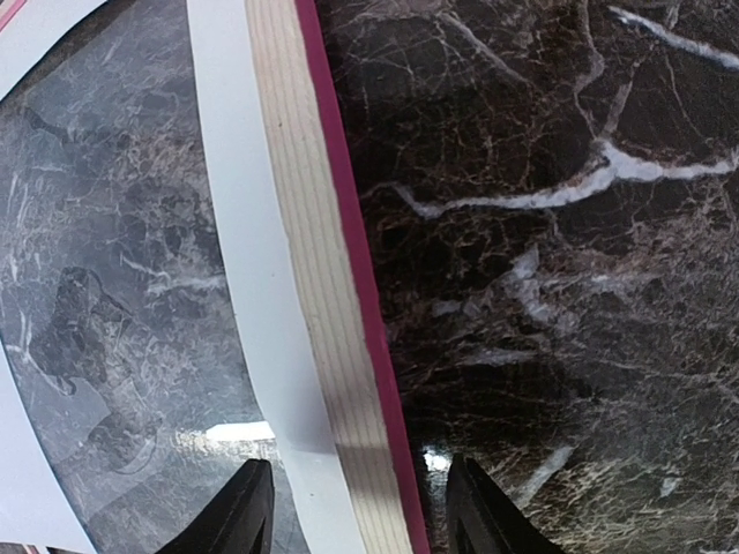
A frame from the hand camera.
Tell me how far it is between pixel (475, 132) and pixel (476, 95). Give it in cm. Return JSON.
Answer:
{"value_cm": 1.0}
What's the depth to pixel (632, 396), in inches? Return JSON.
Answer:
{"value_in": 3.6}
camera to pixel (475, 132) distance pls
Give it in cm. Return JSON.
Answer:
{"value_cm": 9.5}
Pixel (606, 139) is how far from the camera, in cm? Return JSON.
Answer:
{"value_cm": 8.5}
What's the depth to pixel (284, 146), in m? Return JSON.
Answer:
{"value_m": 0.096}
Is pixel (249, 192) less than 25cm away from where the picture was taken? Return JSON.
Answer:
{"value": true}
